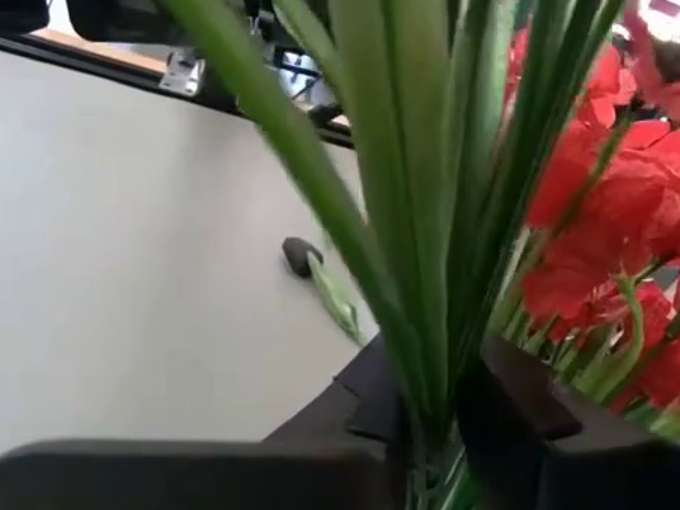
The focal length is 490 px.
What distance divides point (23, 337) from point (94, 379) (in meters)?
0.060

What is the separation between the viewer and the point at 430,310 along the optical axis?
73mm

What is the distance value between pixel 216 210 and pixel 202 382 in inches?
9.45

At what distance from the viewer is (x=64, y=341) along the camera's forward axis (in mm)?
365

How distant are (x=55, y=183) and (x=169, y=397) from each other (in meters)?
0.281

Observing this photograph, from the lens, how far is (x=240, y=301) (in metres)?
0.457

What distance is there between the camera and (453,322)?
0.255 ft

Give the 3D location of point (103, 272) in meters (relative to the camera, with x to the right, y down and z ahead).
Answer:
(-0.199, 0.015, 0.433)

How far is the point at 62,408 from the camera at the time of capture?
0.325 meters

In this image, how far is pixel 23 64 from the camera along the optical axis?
68.6 centimetres

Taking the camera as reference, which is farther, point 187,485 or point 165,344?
point 165,344

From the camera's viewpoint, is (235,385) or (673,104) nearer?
(673,104)

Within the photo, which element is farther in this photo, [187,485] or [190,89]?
[190,89]

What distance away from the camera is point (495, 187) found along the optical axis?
0.237 ft

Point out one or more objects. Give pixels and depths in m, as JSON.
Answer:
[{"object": "blooms", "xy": [655, 213], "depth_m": 0.112}]

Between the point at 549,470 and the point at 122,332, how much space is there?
15.17 inches

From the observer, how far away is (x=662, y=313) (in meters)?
0.121

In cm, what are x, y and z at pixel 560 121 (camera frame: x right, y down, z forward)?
(3.3, -2.0, 7.1)
